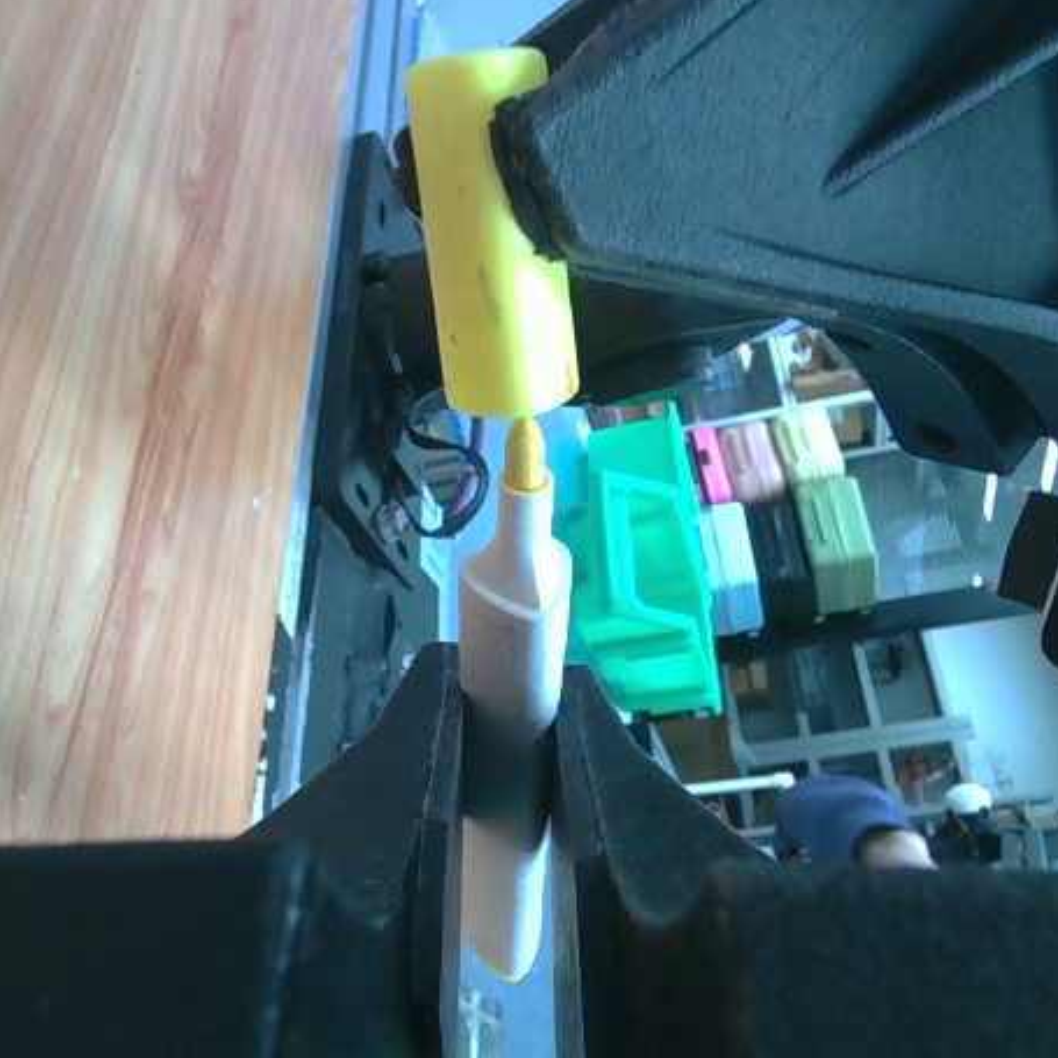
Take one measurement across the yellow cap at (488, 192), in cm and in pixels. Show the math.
Physical size: about 3.0 cm
Endpoints: (474, 54), (511, 417)
Apparent size = sqrt((511 - 474)^2 + (417 - 54)^2) = 365 px
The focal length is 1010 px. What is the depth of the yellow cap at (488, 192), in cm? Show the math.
Distance from the camera = focal length * physical size / apparent size = 1010 * 3.0 / 365 = 8.3 cm
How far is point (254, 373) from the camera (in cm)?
29.8
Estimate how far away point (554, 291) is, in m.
0.089
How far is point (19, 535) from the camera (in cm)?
19.0
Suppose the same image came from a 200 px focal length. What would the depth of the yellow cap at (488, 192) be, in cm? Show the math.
Distance from the camera = focal length * physical size / apparent size = 200 * 3.0 / 365 = 1.6 cm
